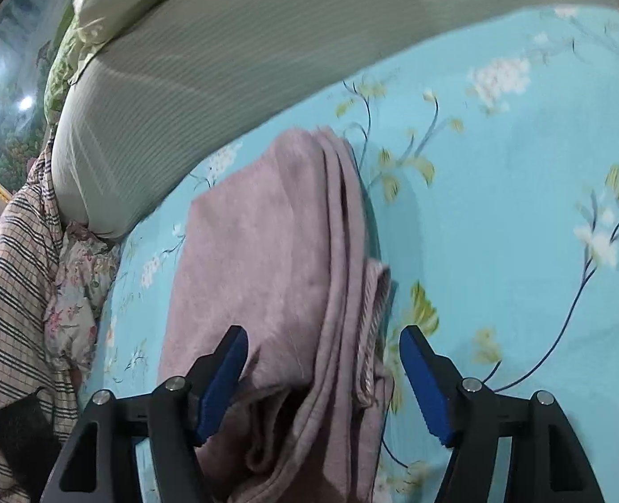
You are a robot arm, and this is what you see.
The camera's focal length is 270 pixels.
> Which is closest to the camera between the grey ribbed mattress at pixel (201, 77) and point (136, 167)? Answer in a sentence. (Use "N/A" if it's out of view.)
The grey ribbed mattress at pixel (201, 77) is nearer the lens.
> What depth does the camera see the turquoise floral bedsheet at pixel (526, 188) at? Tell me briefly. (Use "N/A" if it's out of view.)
Depth: 12.9 cm.
